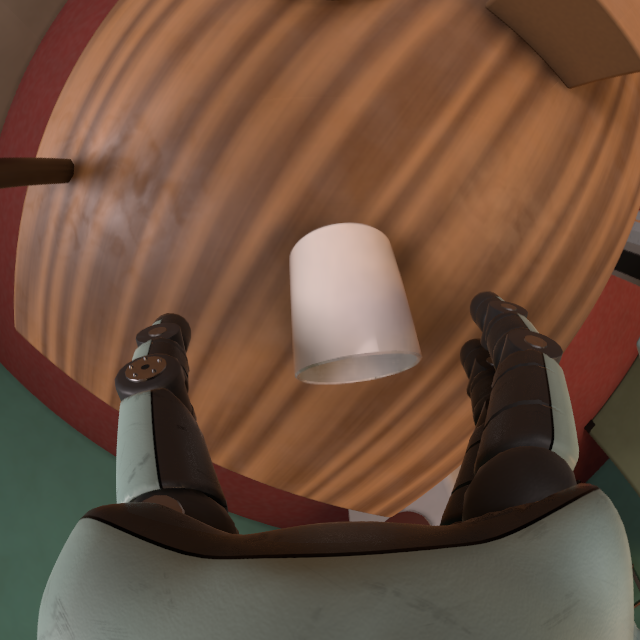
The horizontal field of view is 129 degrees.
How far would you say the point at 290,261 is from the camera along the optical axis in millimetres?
193

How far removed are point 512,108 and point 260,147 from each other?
239mm

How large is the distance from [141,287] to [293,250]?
163 millimetres

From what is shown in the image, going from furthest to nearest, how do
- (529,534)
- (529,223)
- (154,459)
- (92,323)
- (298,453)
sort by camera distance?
1. (298,453)
2. (92,323)
3. (529,223)
4. (154,459)
5. (529,534)

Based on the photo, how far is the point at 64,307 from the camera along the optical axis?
0.241m

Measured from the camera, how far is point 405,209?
215mm

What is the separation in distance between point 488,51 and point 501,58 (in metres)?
0.015

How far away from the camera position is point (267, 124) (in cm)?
18.6

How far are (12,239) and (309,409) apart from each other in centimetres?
191.4

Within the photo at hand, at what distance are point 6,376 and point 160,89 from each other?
257.8 cm

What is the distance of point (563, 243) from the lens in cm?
22.2

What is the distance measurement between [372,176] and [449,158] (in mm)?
72

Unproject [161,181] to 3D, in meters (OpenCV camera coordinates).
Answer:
(-0.137, -0.120, 0.200)

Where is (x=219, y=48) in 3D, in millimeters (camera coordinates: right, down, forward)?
(-86, -233, 153)

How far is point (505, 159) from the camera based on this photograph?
0.193 metres

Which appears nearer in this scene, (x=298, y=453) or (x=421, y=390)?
(x=421, y=390)

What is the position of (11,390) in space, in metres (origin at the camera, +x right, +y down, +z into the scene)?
(-2.300, 0.526, 1.162)

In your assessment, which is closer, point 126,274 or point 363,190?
point 363,190

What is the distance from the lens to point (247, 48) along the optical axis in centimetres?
15.6

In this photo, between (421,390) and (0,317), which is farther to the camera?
(0,317)

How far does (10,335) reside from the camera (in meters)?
1.109

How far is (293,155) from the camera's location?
198 mm

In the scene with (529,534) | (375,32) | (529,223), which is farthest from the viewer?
(529,223)
